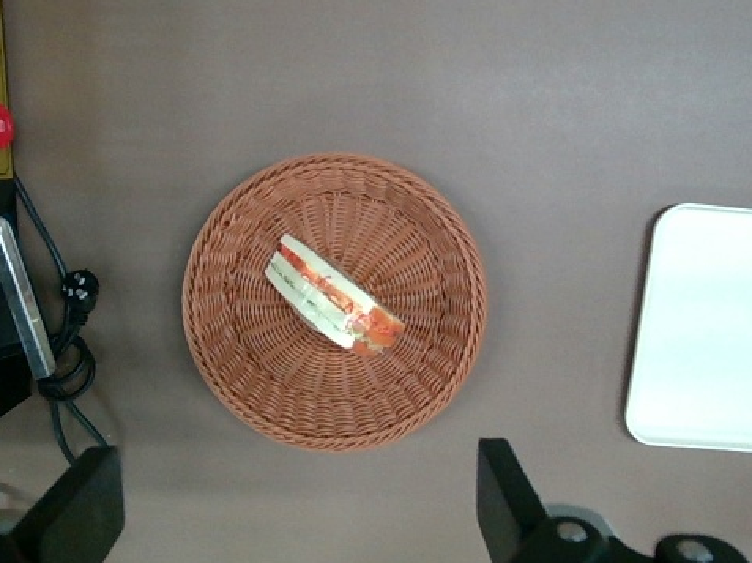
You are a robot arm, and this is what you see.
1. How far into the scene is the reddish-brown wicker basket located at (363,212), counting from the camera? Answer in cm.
62.0 cm
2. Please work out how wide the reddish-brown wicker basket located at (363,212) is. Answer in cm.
29.2 cm
